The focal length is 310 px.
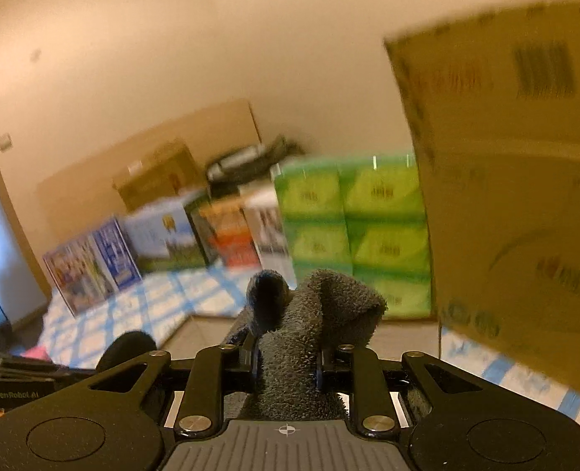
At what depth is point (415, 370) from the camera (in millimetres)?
76

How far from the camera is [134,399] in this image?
0.192 feet

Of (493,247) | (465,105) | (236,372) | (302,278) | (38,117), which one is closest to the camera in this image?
(236,372)

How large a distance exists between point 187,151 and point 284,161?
0.489 meters

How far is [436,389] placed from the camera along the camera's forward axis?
0.212 feet

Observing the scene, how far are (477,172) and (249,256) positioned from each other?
594 millimetres

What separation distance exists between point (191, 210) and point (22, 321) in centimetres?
280.6

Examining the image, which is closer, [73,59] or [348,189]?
[348,189]

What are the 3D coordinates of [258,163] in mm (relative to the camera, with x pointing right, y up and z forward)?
(-146, 339, 1443)

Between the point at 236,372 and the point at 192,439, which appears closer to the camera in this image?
the point at 192,439

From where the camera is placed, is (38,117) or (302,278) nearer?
(302,278)

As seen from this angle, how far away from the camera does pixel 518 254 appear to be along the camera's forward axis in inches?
10.11

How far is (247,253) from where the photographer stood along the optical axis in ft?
2.541

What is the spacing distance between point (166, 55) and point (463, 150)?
5.967 ft

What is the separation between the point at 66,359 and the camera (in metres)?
0.593

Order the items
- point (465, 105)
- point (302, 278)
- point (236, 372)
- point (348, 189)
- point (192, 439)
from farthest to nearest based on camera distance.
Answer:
point (302, 278) > point (348, 189) > point (465, 105) > point (236, 372) > point (192, 439)

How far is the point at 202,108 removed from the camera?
1684 mm

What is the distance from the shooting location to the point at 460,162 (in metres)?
0.285

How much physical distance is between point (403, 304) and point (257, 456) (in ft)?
1.491

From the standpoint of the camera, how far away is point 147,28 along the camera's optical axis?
1.422 metres

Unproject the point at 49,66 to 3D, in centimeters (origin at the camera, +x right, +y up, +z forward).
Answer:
(-134.9, 99.5, 118.7)

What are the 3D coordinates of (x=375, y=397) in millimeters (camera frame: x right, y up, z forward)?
(20, -38, 64)

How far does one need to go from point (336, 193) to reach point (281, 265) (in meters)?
0.246
